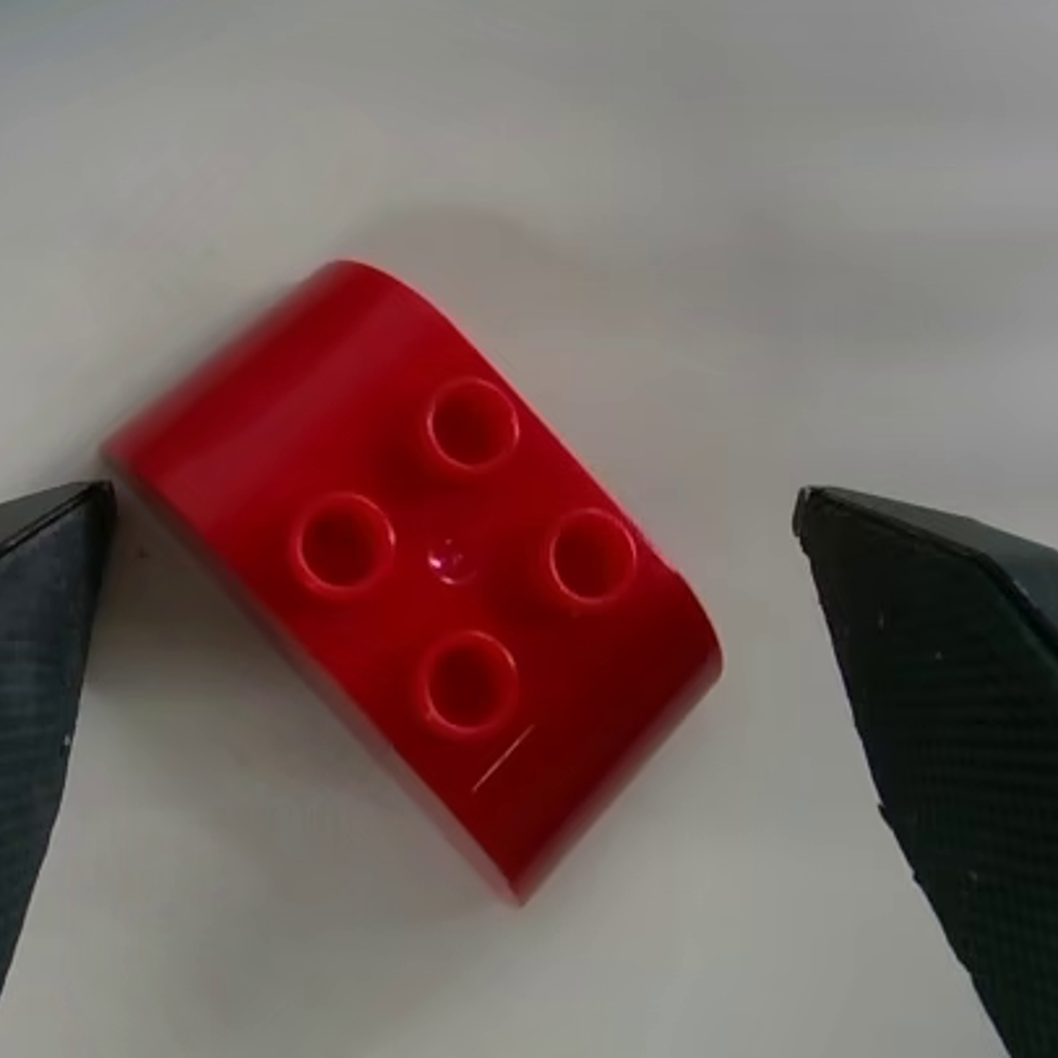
width of the red block located at (x=420, y=569) in scene:
3.1 cm
the red block located at (x=420, y=569) tip-to-tip length:
5.4 cm
the red block located at (x=420, y=569) depth:
9.2 cm
